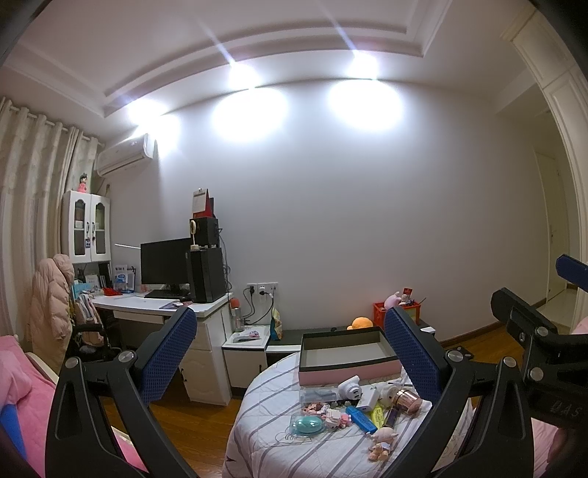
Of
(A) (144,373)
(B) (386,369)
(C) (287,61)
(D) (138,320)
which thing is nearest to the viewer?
(A) (144,373)

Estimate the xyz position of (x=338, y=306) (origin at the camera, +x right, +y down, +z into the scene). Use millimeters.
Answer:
(388, 504, 1681)

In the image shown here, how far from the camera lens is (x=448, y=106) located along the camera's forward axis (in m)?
1.588

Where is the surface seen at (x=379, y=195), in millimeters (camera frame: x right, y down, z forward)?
(717, -363, 1665)

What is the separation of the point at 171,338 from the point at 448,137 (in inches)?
95.51

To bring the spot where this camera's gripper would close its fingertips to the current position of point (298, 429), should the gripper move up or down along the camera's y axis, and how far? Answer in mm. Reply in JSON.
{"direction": "down", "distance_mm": 330}

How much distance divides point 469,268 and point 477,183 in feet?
2.717

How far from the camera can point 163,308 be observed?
1.273m

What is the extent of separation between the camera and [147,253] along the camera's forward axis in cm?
166.2

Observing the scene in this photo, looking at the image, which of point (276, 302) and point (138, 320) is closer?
point (138, 320)

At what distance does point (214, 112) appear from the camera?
71.39 inches

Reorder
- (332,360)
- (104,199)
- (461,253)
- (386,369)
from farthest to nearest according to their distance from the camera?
(104,199), (461,253), (332,360), (386,369)

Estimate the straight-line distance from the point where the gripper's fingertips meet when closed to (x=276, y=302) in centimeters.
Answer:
165.6

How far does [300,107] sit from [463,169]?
163.5 centimetres

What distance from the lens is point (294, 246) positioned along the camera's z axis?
1.718 meters

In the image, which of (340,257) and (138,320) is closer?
(138,320)

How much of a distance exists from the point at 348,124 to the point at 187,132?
4.875ft

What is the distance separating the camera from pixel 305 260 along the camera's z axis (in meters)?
1.709

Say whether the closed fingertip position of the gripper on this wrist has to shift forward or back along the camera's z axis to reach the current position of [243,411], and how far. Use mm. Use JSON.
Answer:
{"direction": "forward", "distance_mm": 277}

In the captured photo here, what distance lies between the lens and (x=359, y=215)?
1678mm

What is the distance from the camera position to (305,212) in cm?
171.4

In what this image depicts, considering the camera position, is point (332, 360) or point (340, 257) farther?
point (340, 257)

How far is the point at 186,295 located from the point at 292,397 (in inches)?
53.57

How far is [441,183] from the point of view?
1612 mm

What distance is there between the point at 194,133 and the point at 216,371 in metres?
1.978

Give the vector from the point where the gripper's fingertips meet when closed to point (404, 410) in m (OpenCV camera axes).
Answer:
(0.244, 0.320, 0.199)

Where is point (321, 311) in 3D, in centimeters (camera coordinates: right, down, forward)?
(25.7, 54.2, 169.2)
